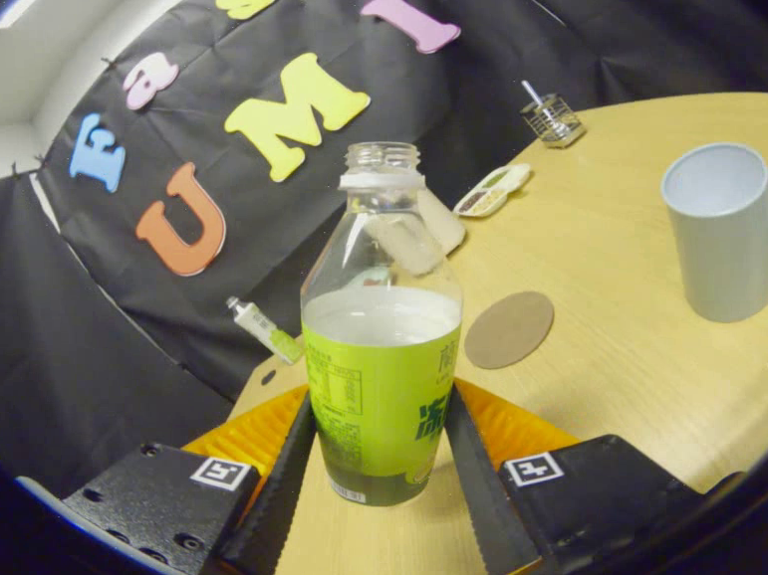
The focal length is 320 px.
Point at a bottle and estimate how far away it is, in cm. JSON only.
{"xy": [379, 325], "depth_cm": 10.4}
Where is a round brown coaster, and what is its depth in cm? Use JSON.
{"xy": [489, 352], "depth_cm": 27.8}
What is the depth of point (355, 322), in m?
0.104
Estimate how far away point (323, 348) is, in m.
0.108
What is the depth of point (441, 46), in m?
0.671
